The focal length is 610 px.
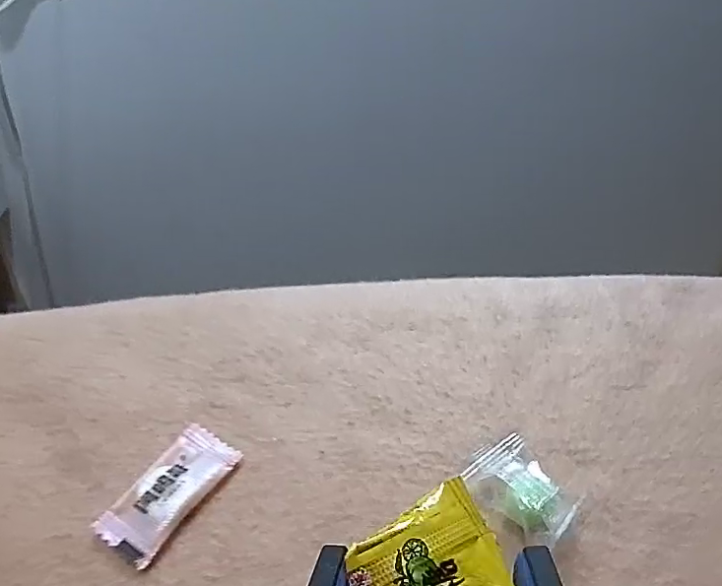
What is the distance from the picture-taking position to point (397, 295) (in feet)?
0.816

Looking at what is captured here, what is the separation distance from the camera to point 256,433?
190 mm

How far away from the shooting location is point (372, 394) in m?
0.204

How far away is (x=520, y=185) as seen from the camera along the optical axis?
0.698 meters

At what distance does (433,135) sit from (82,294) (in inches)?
18.45

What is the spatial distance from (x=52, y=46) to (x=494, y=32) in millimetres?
458

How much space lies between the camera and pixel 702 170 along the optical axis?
69.8cm

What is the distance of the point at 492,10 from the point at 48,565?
0.608 meters

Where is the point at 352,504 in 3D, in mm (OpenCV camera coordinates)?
(-3, 61, 168)

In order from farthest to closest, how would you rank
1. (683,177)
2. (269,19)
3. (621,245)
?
(621,245) > (683,177) > (269,19)

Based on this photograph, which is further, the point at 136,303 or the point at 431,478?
the point at 136,303

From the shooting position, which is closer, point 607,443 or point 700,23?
point 607,443

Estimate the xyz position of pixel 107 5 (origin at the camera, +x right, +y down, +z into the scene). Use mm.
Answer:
(-259, -300, 529)

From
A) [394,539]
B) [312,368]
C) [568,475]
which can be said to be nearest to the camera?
[394,539]

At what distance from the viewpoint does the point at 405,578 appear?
0.101 m

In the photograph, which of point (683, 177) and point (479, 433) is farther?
point (683, 177)

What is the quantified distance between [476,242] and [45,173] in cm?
52.2

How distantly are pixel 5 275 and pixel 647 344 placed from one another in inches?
28.14

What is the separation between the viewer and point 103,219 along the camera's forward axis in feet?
2.191

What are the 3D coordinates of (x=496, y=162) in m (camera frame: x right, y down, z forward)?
(0.152, -0.153, 0.679)

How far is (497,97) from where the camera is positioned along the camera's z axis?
632mm

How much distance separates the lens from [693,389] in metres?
0.207

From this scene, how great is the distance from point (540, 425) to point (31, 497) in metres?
0.172
